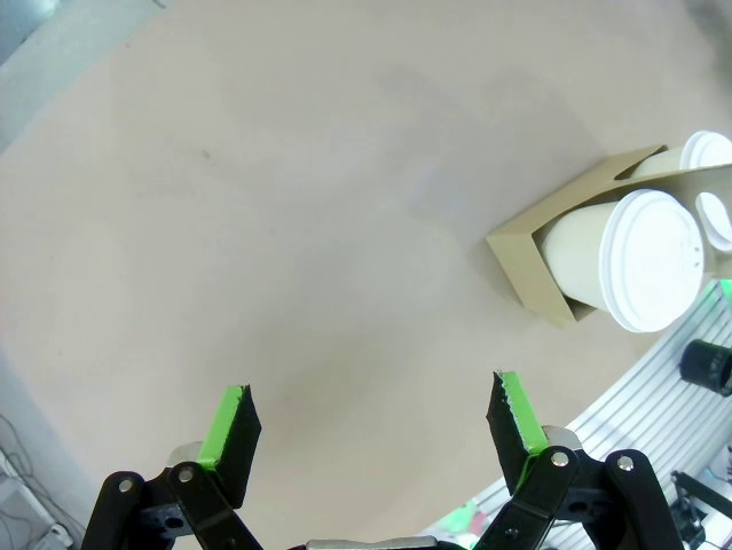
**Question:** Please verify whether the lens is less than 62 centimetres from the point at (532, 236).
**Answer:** Yes.

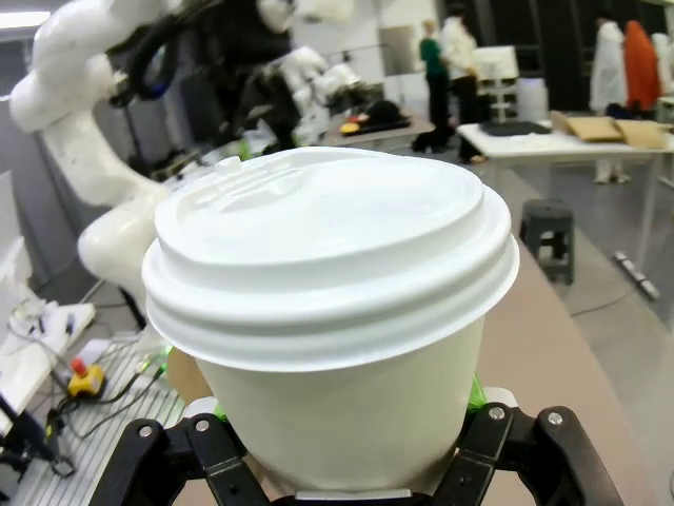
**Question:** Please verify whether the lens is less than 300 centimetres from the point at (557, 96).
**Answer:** No.

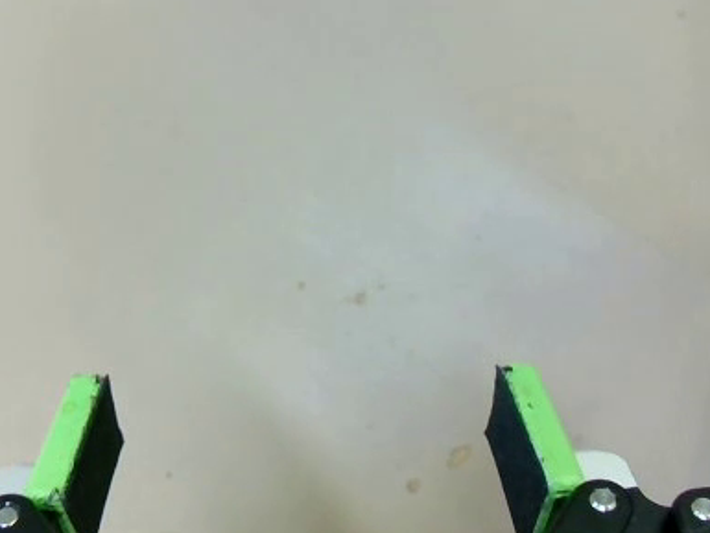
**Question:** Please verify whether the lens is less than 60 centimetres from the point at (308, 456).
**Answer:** Yes.

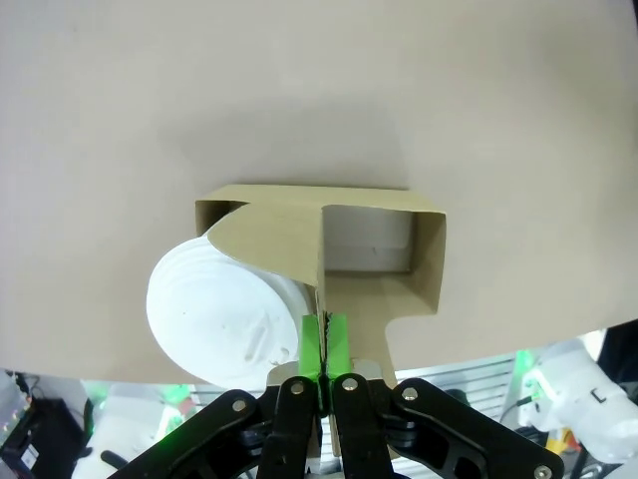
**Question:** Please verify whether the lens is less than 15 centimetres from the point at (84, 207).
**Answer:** No.

